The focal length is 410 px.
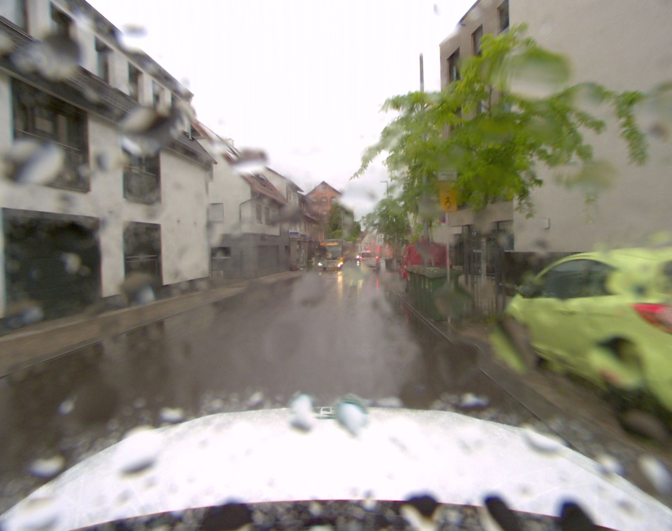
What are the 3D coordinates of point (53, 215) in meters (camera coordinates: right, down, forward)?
(-6.69, -1.16, 9.34)

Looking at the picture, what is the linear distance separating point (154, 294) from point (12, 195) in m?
6.28

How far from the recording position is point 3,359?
6.31 meters

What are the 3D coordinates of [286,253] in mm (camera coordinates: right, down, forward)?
(-4848, -1164, 38255)

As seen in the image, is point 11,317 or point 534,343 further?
point 11,317

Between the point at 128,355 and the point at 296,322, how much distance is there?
663cm

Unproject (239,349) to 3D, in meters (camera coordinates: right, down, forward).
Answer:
(-1.61, 1.36, 6.68)

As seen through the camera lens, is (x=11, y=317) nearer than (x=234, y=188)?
Yes

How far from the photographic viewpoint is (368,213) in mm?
34788

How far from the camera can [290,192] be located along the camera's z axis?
136 ft

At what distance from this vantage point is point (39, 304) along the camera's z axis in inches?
373

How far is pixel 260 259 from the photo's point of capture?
28468mm

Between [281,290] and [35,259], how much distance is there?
31.9ft

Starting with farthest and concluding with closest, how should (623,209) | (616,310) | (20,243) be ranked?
1. (623,209)
2. (20,243)
3. (616,310)

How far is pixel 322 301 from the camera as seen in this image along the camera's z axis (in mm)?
12992

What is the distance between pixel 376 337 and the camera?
7523 mm

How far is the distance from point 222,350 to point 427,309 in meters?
5.30

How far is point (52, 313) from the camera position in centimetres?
994

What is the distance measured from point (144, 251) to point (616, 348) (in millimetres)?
13775

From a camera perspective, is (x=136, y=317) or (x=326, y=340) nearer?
(x=326, y=340)

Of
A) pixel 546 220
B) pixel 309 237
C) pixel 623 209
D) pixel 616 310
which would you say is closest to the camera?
pixel 616 310

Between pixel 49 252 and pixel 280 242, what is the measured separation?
82.1ft

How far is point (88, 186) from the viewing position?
35.0 ft
